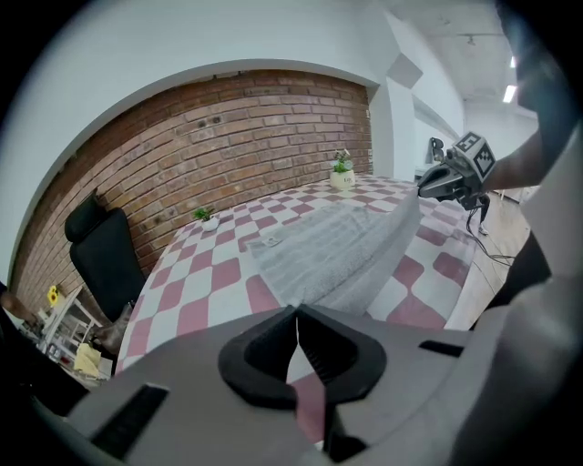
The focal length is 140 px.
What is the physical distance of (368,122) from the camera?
2.662 ft

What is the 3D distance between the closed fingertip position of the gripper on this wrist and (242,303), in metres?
0.137

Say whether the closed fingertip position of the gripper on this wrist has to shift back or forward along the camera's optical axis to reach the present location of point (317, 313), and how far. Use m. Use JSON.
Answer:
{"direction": "back", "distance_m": 0.019}

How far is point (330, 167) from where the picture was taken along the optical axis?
0.848m

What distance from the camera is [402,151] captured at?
0.802 metres

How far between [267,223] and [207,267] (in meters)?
0.217

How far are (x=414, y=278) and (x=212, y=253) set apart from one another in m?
0.444

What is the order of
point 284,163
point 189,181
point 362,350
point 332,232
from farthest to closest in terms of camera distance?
point 284,163
point 189,181
point 332,232
point 362,350

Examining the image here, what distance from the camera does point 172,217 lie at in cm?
57.7

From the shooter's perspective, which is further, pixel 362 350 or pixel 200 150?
pixel 200 150

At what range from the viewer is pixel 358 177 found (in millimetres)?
786

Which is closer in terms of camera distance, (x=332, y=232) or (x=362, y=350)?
(x=362, y=350)

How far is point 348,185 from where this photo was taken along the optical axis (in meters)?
0.619

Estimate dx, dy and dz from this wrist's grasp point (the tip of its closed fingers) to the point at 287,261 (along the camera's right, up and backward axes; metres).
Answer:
(-0.020, 0.005, -0.139)

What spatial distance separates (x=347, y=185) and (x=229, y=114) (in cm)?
68.0

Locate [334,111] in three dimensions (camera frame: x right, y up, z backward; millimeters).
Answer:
(263, 805, -688)

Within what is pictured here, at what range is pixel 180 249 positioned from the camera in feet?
1.300

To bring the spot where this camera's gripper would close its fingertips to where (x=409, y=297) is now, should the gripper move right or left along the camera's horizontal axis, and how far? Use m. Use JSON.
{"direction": "right", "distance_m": 0.153}

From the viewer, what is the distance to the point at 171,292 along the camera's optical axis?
23.2 cm

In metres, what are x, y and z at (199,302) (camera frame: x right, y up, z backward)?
(-0.171, -0.122, -0.205)

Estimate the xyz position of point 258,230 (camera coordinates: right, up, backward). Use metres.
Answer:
(-0.107, 0.014, -0.401)

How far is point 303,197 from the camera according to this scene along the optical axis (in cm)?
59.0

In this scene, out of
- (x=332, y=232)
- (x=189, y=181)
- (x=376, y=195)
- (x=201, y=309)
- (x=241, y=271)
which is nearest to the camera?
(x=201, y=309)

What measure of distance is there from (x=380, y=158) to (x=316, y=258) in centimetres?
112.6

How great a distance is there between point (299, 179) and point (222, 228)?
54.4cm

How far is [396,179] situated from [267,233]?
800 mm

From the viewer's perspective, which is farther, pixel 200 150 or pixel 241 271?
pixel 200 150
